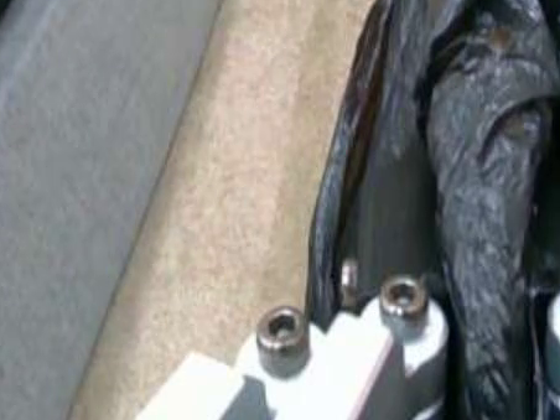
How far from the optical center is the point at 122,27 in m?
0.60

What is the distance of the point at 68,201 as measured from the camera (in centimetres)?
54.5

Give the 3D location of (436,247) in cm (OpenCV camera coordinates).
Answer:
(2.7, 0.5, 10.3)

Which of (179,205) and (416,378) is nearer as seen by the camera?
(416,378)

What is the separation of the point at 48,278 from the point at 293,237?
19.4cm

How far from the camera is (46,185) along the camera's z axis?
524 mm

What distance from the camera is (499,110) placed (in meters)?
0.10

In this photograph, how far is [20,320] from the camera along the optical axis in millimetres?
507

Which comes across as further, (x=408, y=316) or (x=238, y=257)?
(x=238, y=257)

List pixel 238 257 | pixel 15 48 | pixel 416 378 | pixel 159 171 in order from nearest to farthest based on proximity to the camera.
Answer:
pixel 416 378
pixel 15 48
pixel 238 257
pixel 159 171

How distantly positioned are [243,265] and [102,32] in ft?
0.65

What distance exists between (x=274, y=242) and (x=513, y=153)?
0.47 m

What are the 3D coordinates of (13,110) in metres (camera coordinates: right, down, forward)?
(-0.193, -0.056, 0.497)

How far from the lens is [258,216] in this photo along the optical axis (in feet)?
1.92

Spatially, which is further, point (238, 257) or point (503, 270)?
point (238, 257)

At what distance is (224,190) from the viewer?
61.6cm

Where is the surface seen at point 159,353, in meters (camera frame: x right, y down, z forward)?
(-0.098, 0.092, 0.559)

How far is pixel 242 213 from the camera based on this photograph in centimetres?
59.5

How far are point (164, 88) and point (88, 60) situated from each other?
0.334ft

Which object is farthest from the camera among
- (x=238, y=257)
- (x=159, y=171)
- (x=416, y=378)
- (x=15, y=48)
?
(x=159, y=171)

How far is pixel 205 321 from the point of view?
55.5 cm

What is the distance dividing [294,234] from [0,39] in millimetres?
257

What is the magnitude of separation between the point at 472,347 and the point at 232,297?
46.9 centimetres
